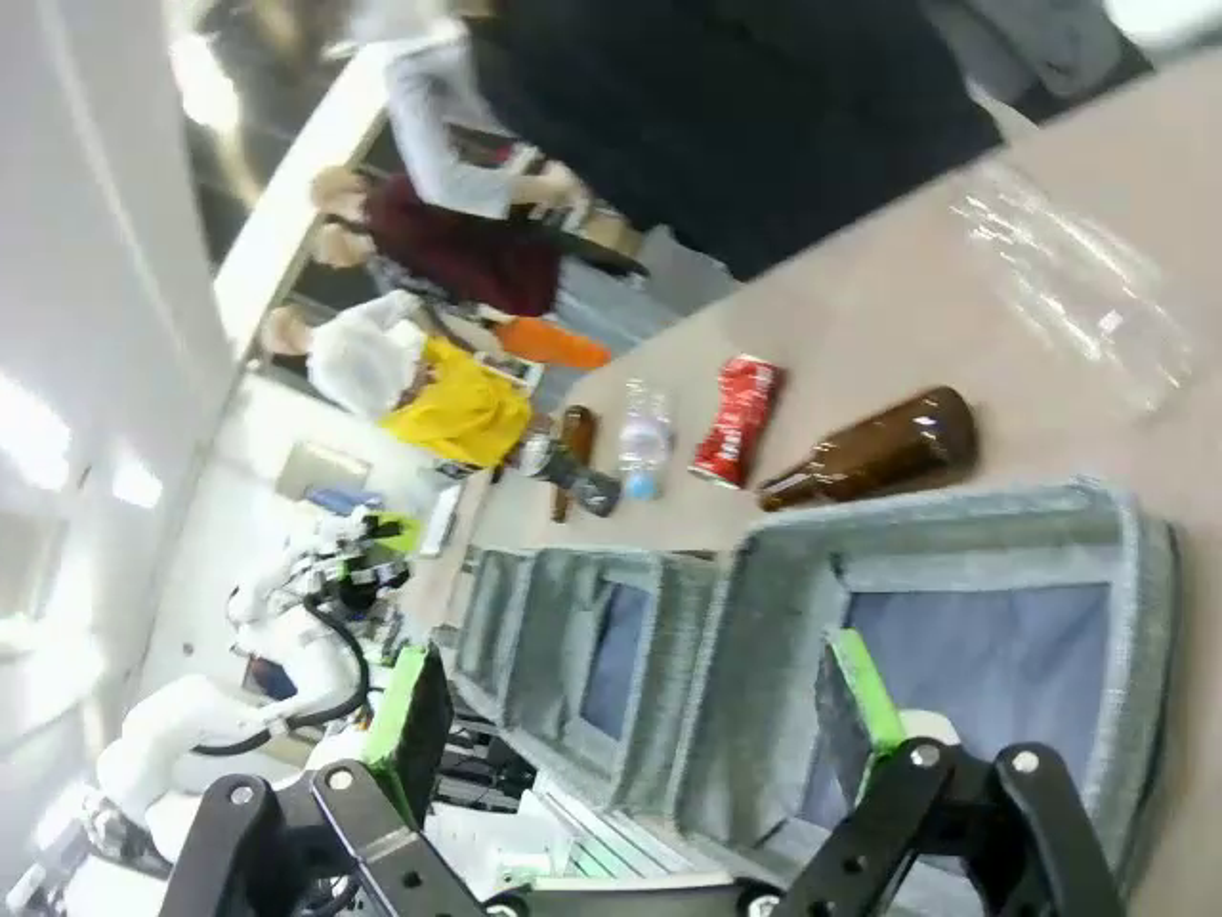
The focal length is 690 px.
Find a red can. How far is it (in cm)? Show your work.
Pixel: (749, 381)
Edges: (715, 482), (757, 357)
Apparent size = sqrt((757 - 715)^2 + (482 - 357)^2) = 132 px
Actual size: about 12.5 cm
Distance = focal length * actual size / apparent size = 690 * 12.5 / 132 = 65.3 cm
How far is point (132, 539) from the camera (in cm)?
387.9
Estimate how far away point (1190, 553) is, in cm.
24.7
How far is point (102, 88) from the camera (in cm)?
178.3
